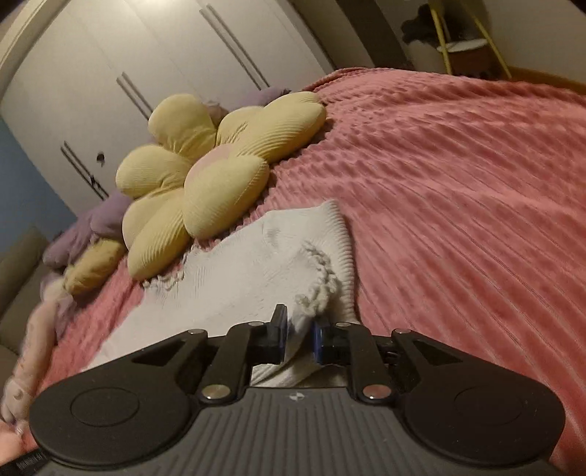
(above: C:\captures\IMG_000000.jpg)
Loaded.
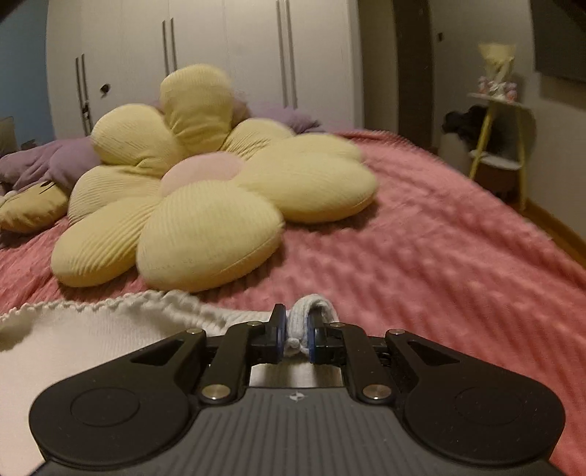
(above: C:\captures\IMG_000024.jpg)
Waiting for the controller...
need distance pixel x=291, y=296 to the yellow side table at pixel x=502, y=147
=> The distance separating pixel x=291, y=296 and the yellow side table at pixel x=502, y=147 is roughly 2.164 m.
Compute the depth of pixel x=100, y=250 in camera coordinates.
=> The distance from the camera to pixel x=100, y=250 is 0.246 m.
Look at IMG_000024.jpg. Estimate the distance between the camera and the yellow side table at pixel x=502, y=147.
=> The depth of the yellow side table at pixel x=502, y=147 is 1.511 m.
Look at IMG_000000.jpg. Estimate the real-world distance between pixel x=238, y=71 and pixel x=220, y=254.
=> distance from pixel x=238, y=71 to pixel x=220, y=254 is roughly 1.902 m
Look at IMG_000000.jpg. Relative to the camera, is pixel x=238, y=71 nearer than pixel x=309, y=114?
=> No.
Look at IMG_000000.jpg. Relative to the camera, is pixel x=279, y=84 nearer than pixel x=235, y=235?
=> No.
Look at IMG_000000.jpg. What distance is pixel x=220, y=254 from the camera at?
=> The depth of pixel x=220, y=254 is 0.306 m.
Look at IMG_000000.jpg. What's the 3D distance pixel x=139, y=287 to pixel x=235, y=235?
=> From pixel x=139, y=287 to pixel x=235, y=235 it is 0.269 m.
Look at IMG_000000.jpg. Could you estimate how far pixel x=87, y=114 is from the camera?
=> Pixel x=87, y=114 has a depth from the camera of 1.535 m.
